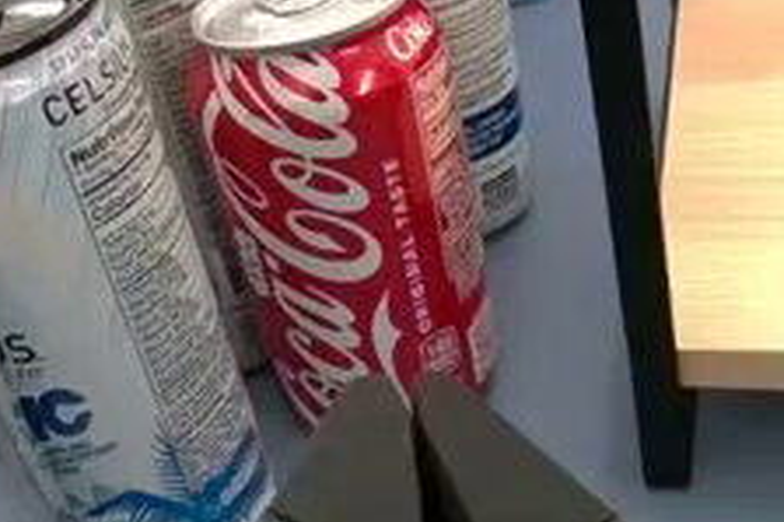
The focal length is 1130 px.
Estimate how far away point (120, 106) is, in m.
0.213
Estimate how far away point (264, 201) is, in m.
0.275
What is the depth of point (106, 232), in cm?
21.5
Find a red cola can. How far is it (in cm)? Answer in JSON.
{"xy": [344, 173], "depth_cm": 26.4}
